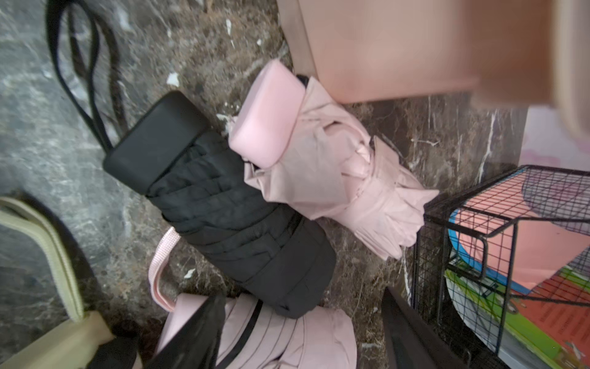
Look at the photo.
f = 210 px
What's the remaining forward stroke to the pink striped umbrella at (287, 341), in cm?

Estimated 2.7 centimeters.

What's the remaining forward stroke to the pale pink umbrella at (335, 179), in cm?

Estimated 3.6 centimeters.

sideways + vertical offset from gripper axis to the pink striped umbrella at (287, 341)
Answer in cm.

Shift 0.9 centimeters left and 7.7 centimeters down.

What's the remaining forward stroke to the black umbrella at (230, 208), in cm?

Estimated 3.6 centimeters.

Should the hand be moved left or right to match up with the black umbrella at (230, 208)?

Left for the black umbrella at (230, 208).

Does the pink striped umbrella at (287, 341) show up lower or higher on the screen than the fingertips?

The pink striped umbrella at (287, 341) is lower in the photo.

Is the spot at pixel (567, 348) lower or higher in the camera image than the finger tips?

The spot at pixel (567, 348) is lower in the camera image.

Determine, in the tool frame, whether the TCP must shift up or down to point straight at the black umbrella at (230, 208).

You'd move up.

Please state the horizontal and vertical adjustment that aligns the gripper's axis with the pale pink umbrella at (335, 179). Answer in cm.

Go 1.7 centimeters right and 4.2 centimeters up.

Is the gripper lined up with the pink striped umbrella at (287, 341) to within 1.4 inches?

No.

